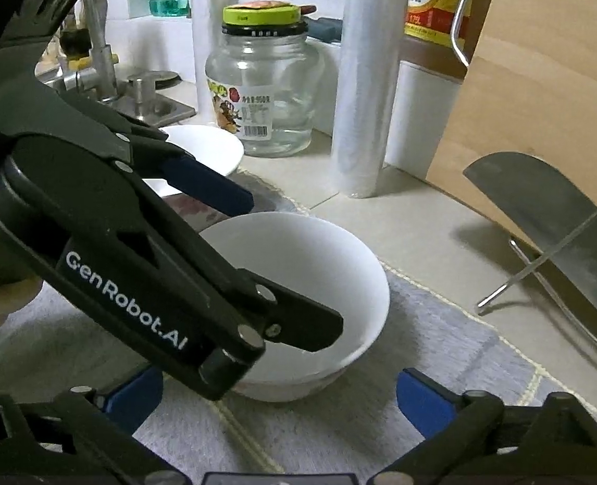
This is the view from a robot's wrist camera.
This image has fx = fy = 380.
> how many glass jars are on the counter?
There is one glass jar.
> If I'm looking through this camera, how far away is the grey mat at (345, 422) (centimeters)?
Around 18 cm.
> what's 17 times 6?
17 times 6 is 102.
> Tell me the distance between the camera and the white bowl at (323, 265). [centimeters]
Around 21 cm.
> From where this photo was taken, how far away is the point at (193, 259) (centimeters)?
Around 10 cm.
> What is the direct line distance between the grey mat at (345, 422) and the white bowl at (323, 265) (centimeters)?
Around 8 cm.
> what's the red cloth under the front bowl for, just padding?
the cloth is grey, not red; its purpose isn't clear
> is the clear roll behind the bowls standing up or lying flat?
standing upright
